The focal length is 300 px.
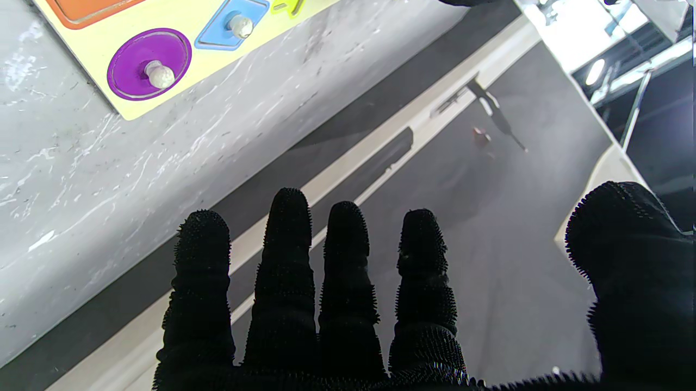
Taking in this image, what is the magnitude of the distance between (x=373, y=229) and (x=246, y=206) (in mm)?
247

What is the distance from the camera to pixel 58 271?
273mm

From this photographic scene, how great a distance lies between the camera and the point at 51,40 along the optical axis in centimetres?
11.9

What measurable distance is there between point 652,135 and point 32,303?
14.239 ft

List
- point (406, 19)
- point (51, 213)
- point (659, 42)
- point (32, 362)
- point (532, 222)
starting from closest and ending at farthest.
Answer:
point (51, 213), point (32, 362), point (406, 19), point (532, 222), point (659, 42)

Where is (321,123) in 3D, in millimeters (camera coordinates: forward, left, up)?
(593, 44, 151)

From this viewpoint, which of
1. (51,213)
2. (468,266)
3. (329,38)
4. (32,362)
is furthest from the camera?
(468,266)

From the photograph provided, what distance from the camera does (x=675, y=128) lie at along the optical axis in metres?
2.77

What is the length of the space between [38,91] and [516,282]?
828 mm

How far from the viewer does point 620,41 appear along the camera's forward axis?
3.13 metres

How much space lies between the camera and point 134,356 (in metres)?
0.39

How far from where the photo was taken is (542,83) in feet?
2.99

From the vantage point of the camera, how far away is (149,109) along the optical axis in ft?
0.62

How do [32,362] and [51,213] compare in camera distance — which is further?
[32,362]

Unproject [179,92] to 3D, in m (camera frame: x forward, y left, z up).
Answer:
(0.198, 0.110, 0.072)

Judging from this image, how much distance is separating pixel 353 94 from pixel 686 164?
3780 mm

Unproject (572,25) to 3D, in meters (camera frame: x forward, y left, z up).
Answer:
(3.159, -2.470, 1.872)

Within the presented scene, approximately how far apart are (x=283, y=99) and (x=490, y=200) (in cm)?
58.2

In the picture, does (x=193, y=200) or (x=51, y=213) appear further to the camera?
(x=193, y=200)

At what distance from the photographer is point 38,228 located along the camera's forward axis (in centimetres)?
20.5

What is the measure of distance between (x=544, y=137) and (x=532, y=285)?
0.43 metres

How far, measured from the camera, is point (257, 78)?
272 mm

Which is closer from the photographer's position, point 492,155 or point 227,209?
point 227,209
